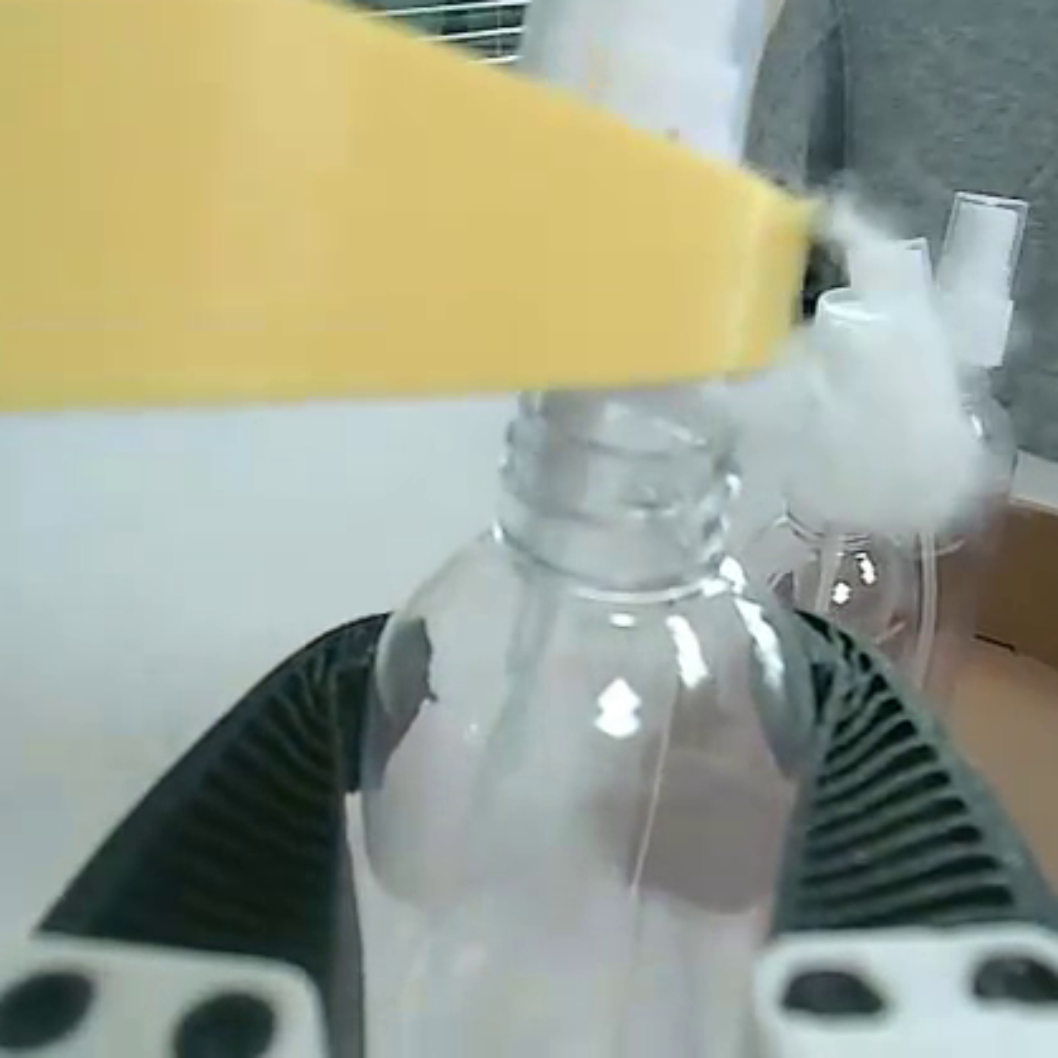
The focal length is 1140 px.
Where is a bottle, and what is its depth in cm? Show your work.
Position in the image: (592, 718)
Edges: (367, 723), (811, 723)
Apparent span = 811 - 367 = 444 px
True span ~ 4.2 cm
Depth = focal length * true span / apparent span = 1140 * 4.2 / 444 = 10.8 cm
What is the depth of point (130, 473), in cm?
41.2
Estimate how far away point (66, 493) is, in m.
0.396
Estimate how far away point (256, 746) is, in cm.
9.9
